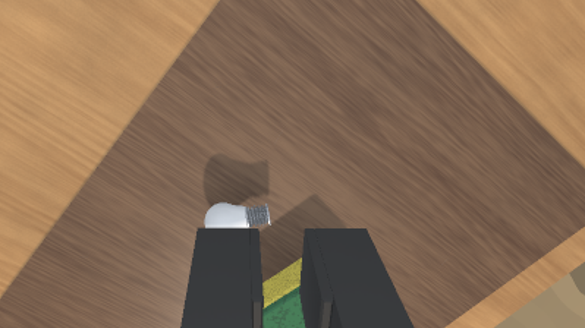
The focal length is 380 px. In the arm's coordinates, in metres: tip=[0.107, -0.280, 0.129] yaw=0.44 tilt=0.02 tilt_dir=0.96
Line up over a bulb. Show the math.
Bulb: at (236, 216)
Spot straight below the gripper: (253, 103)
Gap right in the picture ~ -0.010 m
Gap up in the picture ~ -0.065 m
Picture right, in the arm's axes = (cos(yaw), sin(yaw)) = (cos(0.44), sin(0.44)) = (0.905, 0.426)
Picture up, in the arm's axes = (-sin(yaw), cos(yaw)) = (-0.426, 0.905)
Move = gap right * picture right + gap up * picture up = -0.010 * (0.905, 0.426) + (-0.065) * (-0.426, 0.905) = (0.019, -0.063) m
Goal = tip + move = (0.107, -0.280) + (0.019, -0.063) = (0.126, -0.343) m
Distance to move = sqrt(0.019**2 + (-0.063)**2) = 0.066 m
Lined up to begin with (within 0.02 m)? 0.066 >= 0.02, so no
